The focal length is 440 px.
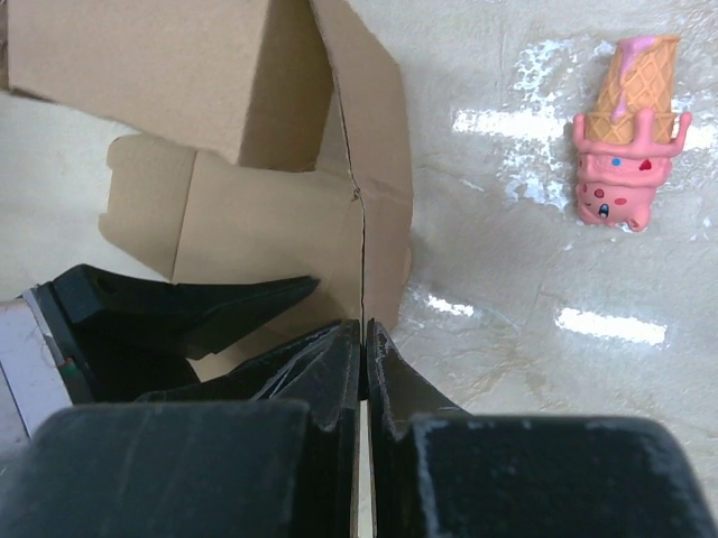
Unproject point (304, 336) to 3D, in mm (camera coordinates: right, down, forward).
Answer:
(-31, 30, 219)

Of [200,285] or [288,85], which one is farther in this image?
[200,285]

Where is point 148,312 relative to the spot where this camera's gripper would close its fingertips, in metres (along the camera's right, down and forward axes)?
(-0.083, -0.004, 0.019)

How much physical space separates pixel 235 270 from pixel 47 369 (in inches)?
4.89

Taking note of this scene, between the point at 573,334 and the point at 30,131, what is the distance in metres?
0.356

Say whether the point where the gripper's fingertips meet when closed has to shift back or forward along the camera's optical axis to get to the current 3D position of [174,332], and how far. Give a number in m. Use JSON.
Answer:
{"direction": "forward", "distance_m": 0.039}

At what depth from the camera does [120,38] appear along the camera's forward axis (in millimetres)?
135

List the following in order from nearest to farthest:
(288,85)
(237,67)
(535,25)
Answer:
(237,67), (288,85), (535,25)

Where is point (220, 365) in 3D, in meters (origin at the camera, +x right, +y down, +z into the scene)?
(-0.089, 0.054, 0.266)

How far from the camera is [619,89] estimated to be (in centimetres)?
16.4

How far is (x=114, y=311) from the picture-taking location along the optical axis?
0.154m

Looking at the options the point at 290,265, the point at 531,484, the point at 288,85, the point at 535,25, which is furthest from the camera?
the point at 290,265

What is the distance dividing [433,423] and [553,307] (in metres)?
0.205

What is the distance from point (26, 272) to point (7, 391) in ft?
0.752

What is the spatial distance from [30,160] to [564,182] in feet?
1.093

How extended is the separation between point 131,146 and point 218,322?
5.50 inches

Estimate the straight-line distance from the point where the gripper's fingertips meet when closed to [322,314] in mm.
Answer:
105

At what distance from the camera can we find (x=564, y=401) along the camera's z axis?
0.226 metres

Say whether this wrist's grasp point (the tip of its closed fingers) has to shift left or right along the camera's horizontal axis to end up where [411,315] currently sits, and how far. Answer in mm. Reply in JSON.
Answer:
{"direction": "right", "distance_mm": 25}

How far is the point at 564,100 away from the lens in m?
0.198

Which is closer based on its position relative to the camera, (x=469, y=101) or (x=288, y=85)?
(x=288, y=85)

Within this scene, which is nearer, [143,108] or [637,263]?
[143,108]

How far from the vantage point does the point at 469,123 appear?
0.694 feet

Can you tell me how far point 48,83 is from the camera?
150mm

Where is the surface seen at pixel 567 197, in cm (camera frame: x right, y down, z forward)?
(9.3, -3.7, 20.6)

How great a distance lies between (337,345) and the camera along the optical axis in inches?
4.56

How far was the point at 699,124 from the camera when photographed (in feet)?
0.608
